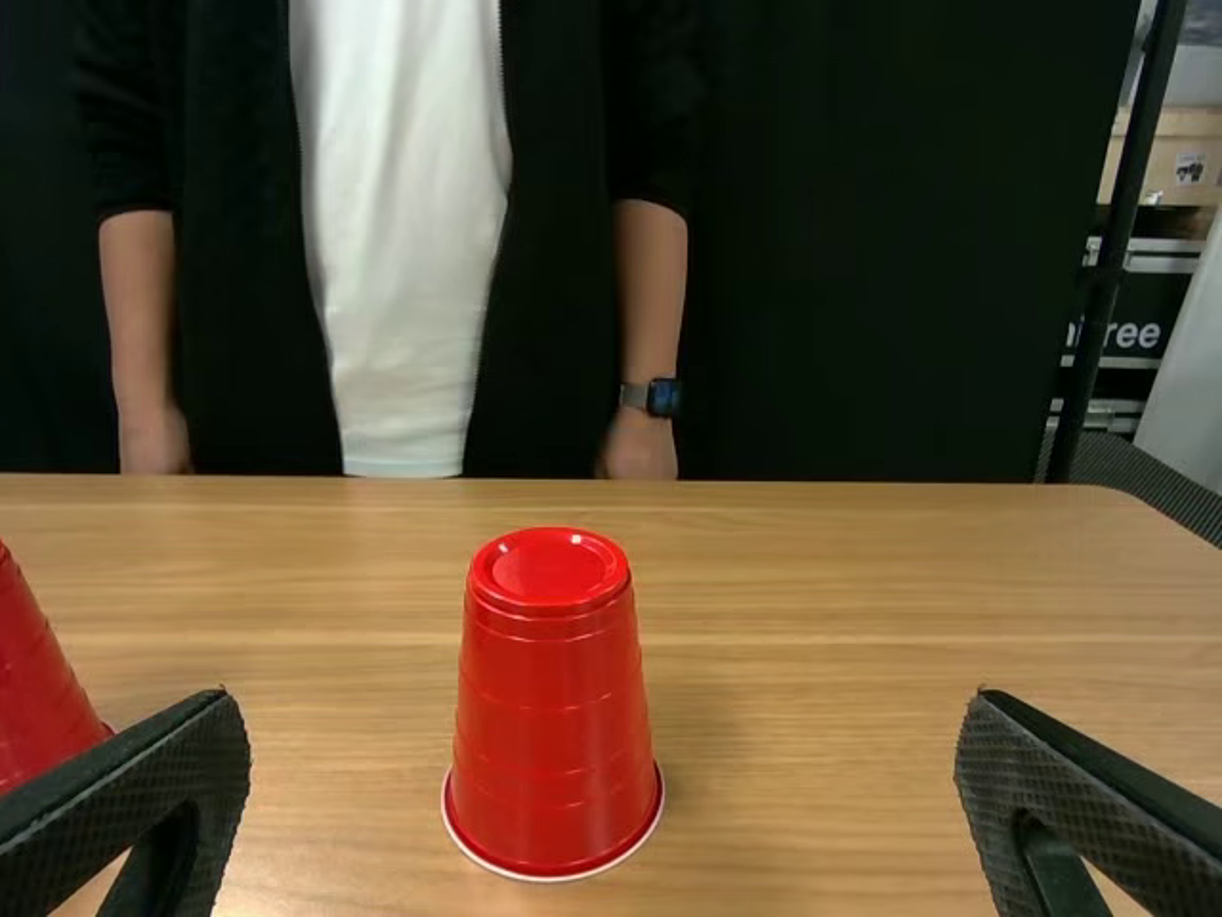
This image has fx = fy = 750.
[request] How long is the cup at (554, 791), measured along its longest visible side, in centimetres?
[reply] 13.9 centimetres
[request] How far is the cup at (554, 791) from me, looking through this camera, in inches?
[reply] 11.1 inches
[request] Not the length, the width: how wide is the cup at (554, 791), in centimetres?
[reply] 7.5 centimetres
